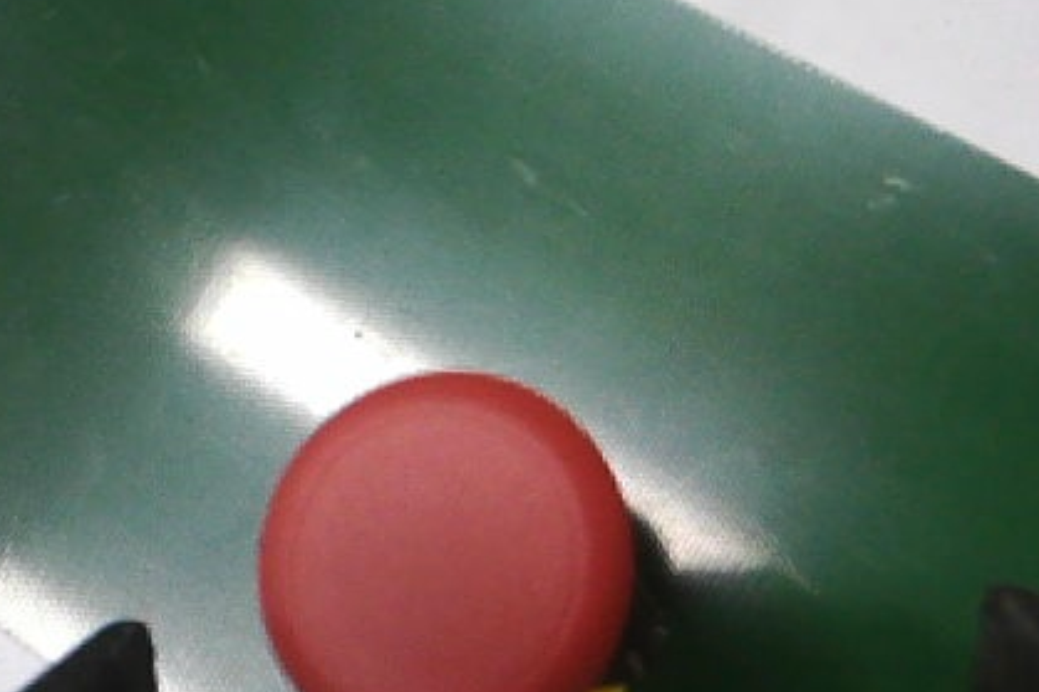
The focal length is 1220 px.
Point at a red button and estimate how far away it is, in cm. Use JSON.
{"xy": [450, 539], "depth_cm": 11.3}
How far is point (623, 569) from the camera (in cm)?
11.4
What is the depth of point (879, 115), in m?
0.201
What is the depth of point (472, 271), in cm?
20.4
